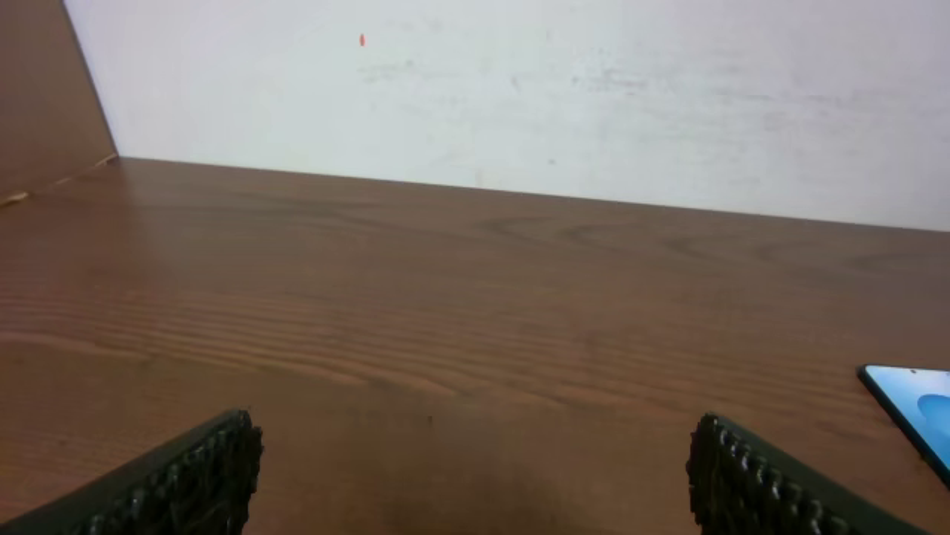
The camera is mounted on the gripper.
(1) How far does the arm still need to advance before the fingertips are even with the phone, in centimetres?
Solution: 19.8 cm.
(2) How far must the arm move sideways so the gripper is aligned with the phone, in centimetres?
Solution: Right 30.6 cm.
